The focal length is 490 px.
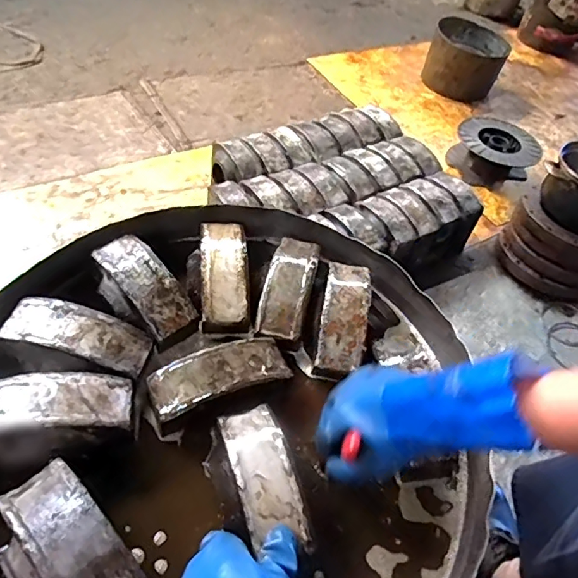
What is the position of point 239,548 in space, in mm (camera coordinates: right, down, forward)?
(-41, 215, 410)

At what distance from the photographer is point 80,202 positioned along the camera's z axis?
1261 mm

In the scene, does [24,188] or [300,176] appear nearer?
[300,176]

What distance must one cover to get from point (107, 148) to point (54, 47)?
25.60 inches

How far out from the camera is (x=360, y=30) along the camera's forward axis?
81.06 inches

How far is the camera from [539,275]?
1.147m

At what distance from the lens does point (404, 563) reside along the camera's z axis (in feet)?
1.668

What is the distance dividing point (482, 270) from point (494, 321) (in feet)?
0.450

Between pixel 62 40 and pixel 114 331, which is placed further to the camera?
pixel 62 40

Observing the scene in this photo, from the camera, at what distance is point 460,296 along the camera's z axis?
44.71 inches

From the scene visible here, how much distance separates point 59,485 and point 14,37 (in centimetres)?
186.4

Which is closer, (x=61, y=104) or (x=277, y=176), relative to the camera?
(x=277, y=176)

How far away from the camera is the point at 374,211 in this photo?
108.5 cm

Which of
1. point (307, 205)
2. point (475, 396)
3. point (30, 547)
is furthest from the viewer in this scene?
point (307, 205)

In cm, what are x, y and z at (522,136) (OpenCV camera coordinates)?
(68.4, -44.7, 144.8)

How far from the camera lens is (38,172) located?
131.9 cm

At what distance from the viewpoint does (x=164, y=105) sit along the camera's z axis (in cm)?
158.0

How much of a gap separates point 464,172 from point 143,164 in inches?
37.24

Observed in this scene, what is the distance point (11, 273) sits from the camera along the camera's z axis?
3.688 feet

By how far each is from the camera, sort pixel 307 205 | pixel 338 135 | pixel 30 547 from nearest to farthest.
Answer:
pixel 30 547
pixel 307 205
pixel 338 135

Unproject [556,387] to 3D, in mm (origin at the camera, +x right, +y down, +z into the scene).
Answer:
(207, 77, 383)

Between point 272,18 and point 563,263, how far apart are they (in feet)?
5.141

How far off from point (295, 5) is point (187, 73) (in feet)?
2.456
